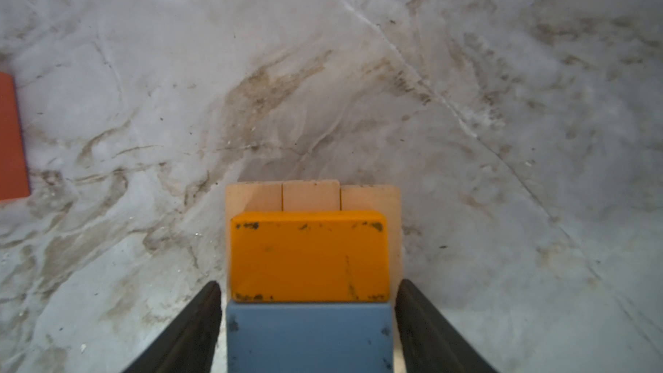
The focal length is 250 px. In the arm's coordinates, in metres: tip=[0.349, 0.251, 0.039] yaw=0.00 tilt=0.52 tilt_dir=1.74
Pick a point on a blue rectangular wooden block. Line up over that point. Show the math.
Blue rectangular wooden block: at (310, 338)
Where the gripper would land: (306, 294)
Error right in the image ≈ 0.002 m
Error up in the image ≈ -0.011 m
Image right, in the arm's axes = (cos(yaw), sin(yaw)) = (cos(0.00), sin(0.00)) = (1.000, 0.000)
Image up, in the arm's axes = (-sin(yaw), cos(yaw)) = (0.000, 1.000)
Move = error right · image right + error up · image up = 0.002 · (1.000, 0.000) + (-0.011) · (0.000, 1.000) = (0.002, -0.011) m
Goal = tip + move = (0.349, 0.251) + (0.002, -0.011) = (0.351, 0.240) m
Length of the move = √(0.002² + (-0.011)²) = 0.011 m
Lined up to begin with (within 0.02 m)? 0.011 < 0.02, so yes
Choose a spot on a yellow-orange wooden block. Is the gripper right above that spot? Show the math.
Yellow-orange wooden block: at (308, 255)
Where the gripper would land: (306, 294)
Error right in the image ≈ 0.001 m
Error up in the image ≈ 0.016 m
Image right, in the arm's axes = (cos(yaw), sin(yaw)) = (cos(0.00), sin(0.00)) = (1.000, 0.000)
Image up, in the arm's axes = (-sin(yaw), cos(yaw)) = (0.000, 1.000)
Move = error right · image right + error up · image up = 0.001 · (1.000, 0.000) + 0.016 · (0.000, 1.000) = (0.001, 0.016) m
Goal = tip + move = (0.349, 0.251) + (0.001, 0.016) = (0.350, 0.267) m
Length of the move = √(0.001² + 0.016²) = 0.016 m
Lined up (within 0.02 m)? 0.016 < 0.02, so yes
